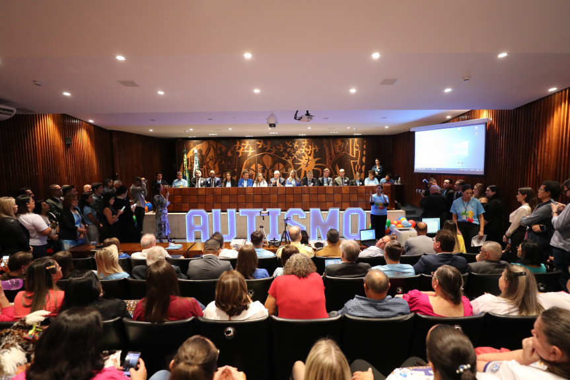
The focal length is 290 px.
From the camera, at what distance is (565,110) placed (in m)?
4.61

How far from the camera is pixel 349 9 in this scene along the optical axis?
233 centimetres

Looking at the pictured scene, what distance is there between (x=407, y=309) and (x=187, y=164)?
12761 mm

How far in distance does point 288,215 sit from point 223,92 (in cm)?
328

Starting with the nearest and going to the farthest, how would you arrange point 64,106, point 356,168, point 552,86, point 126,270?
point 126,270, point 552,86, point 64,106, point 356,168

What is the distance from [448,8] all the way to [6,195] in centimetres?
759

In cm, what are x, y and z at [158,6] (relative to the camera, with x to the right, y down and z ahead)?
(-97, -141, 226)

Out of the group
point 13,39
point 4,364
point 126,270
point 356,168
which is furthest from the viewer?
point 356,168

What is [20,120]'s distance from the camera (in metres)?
6.02

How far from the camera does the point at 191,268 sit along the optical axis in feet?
9.52

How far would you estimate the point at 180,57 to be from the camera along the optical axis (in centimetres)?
323

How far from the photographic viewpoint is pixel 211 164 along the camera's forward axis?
43.5ft

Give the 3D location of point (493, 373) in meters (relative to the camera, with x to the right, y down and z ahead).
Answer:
(1.00, 0.88, 1.41)

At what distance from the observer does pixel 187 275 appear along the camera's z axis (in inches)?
125

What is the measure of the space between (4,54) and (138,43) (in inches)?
58.4

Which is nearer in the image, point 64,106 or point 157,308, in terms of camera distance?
point 157,308

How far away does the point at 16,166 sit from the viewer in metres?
5.90

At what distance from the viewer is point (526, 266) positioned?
281 cm

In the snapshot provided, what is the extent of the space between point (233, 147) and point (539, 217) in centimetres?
1128

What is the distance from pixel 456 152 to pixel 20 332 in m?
7.72

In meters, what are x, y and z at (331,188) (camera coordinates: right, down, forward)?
(1.26, -0.04, 7.86)

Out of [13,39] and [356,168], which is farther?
[356,168]

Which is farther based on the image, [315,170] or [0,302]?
[315,170]
